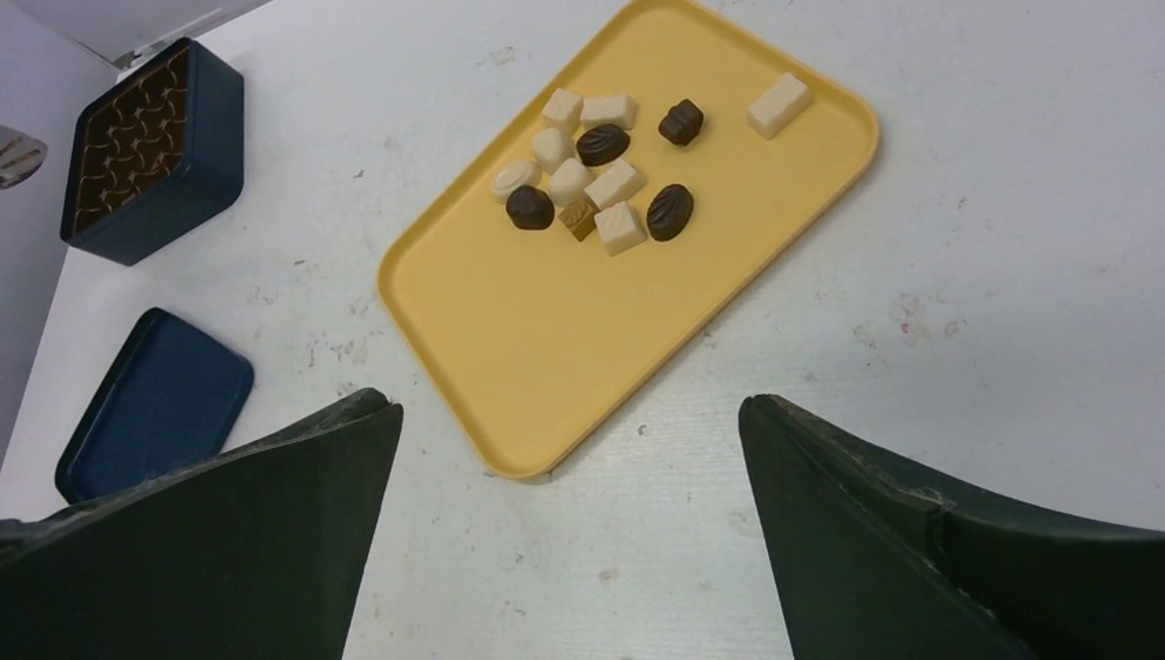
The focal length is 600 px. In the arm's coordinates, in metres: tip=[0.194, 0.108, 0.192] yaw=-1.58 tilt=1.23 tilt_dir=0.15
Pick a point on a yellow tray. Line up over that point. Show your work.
Yellow tray: at (544, 322)
Spot straight below the gripper: (720, 468)
Error right in the image ≈ -0.107 m
Error up in the image ≈ 0.097 m
Image right, in the arm's axes = (cos(yaw), sin(yaw)) = (cos(-1.58), sin(-1.58)) = (-0.009, -1.000)
Image up, in the arm's axes = (-sin(yaw), cos(yaw)) = (1.000, -0.009)
Move = error right × image right + error up × image up = -0.107 × (-0.009, -1.000) + 0.097 × (1.000, -0.009) = (0.098, 0.106) m
New position = tip + move = (0.194, 0.108) + (0.098, 0.106) = (0.292, 0.214) m
Length of the move = √(0.098² + 0.106²) = 0.144 m
Lined up already (within 0.02 m)? 0.144 ≥ 0.02, so no
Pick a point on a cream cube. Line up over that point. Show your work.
Cream cube: at (786, 99)
Spot straight below the gripper: (720, 468)
Error right in the image ≈ 0.058 m
Error up in the image ≈ 0.209 m
Image right, in the arm's axes = (cos(yaw), sin(yaw)) = (cos(-1.58), sin(-1.58)) = (-0.009, -1.000)
Image up, in the arm's axes = (-sin(yaw), cos(yaw)) = (1.000, -0.009)
Move = error right × image right + error up × image up = 0.058 × (-0.009, -1.000) + 0.209 × (1.000, -0.009) = (0.208, -0.060) m
New position = tip + move = (0.194, 0.108) + (0.208, -0.060) = (0.402, 0.048) m
Length of the move = √(0.208² + (-0.060)²) = 0.216 m
Lined up already (within 0.02 m)? 0.216 ≥ 0.02, so no
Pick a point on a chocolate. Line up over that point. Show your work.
Chocolate: at (605, 140)
Spot straight below the gripper: (720, 468)
Error right in the image ≈ -0.057 m
Error up in the image ≈ 0.214 m
Image right, in the arm's axes = (cos(yaw), sin(yaw)) = (cos(-1.58), sin(-1.58)) = (-0.009, -1.000)
Image up, in the arm's axes = (-sin(yaw), cos(yaw)) = (1.000, -0.009)
Move = error right × image right + error up × image up = -0.057 × (-0.009, -1.000) + 0.214 × (1.000, -0.009) = (0.215, 0.055) m
New position = tip + move = (0.194, 0.108) + (0.215, 0.055) = (0.409, 0.163) m
Length of the move = √(0.215² + 0.055²) = 0.222 m
Lined up already (within 0.02 m)? 0.222 ≥ 0.02, so no
